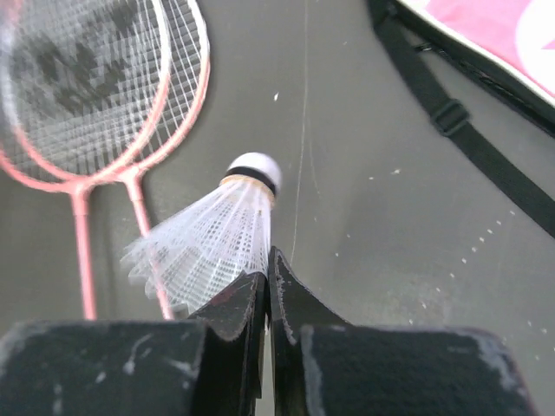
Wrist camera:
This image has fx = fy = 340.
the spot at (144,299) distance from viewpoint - 28.0 cm
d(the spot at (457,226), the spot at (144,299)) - 25.2 cm
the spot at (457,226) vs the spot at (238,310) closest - The spot at (238,310)
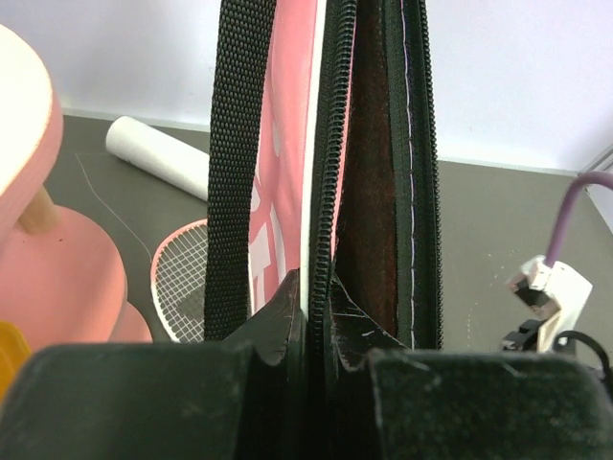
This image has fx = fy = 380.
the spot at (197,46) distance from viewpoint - 58.1 cm
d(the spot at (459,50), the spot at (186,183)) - 49.2 cm
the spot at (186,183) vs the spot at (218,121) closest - The spot at (218,121)
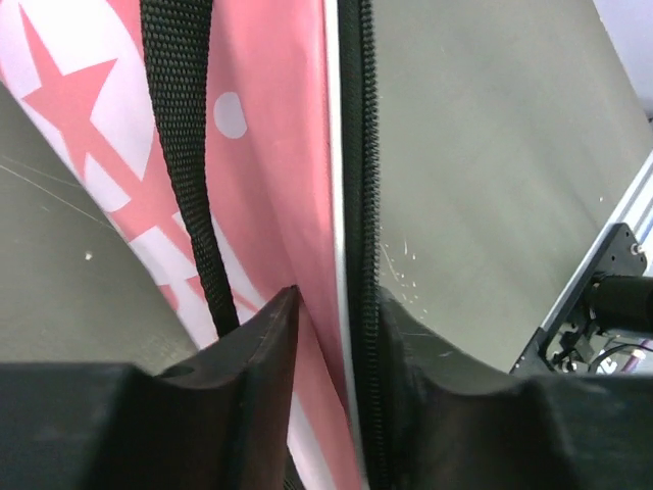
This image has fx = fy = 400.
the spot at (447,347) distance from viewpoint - 9.1 cm
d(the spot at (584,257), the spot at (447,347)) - 42.4 cm
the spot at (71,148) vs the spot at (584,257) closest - The spot at (71,148)
